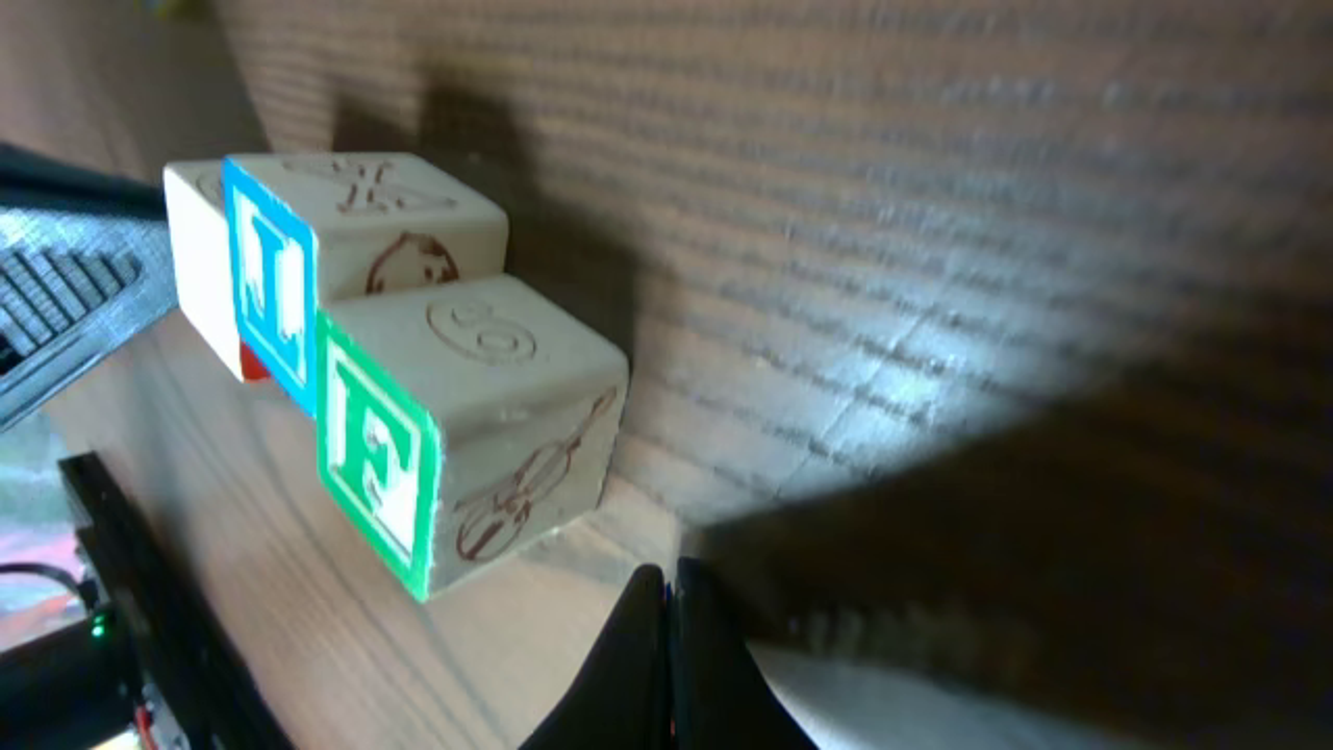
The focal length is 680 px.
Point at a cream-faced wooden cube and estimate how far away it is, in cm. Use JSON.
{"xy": [473, 384], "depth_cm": 7.9}
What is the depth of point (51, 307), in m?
0.148
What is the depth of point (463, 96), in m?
0.105
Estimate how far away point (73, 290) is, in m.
0.148
